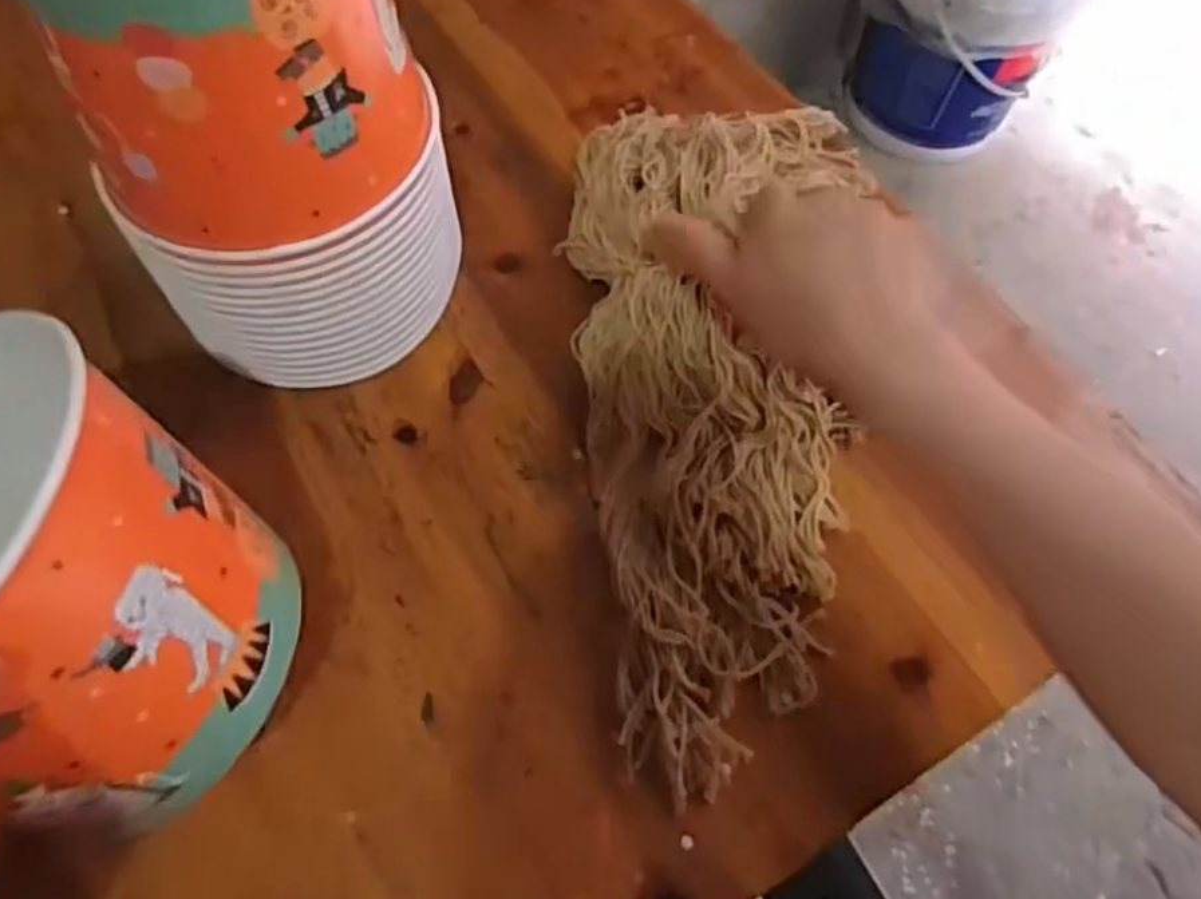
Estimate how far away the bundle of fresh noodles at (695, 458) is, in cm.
47.7
